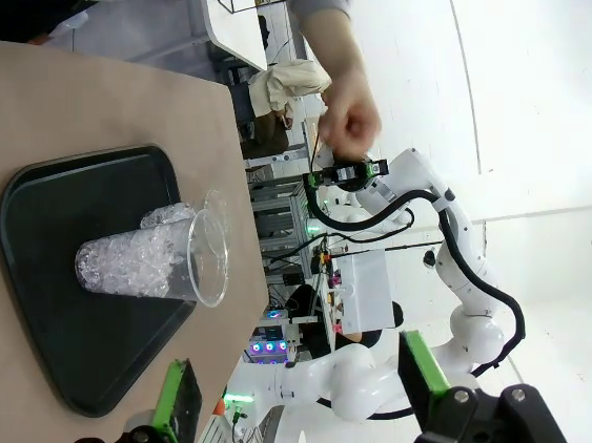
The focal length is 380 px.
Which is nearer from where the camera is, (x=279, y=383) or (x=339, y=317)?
(x=279, y=383)

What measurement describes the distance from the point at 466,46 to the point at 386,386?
347.9 centimetres

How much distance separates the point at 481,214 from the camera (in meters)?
3.618

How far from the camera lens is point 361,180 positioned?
663 millimetres

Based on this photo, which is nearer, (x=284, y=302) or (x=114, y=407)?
(x=114, y=407)

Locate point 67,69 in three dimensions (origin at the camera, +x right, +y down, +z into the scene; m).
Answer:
(-0.260, -0.178, 0.360)

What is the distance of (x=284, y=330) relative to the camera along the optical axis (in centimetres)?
271.3

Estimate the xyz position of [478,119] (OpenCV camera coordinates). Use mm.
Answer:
(1791, -1016, 3358)

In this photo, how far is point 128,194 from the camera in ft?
1.534

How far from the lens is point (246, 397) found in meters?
0.867

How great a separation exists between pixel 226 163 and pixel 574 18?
426.6 centimetres

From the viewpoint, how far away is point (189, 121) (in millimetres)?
674

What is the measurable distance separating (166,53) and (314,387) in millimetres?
1058

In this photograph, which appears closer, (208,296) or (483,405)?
(483,405)

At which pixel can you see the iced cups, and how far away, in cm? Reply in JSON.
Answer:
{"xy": [154, 262], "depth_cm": 32.4}

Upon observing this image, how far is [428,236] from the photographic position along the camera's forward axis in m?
3.921

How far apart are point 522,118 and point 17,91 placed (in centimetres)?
402.7

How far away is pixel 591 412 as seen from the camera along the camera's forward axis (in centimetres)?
203.0
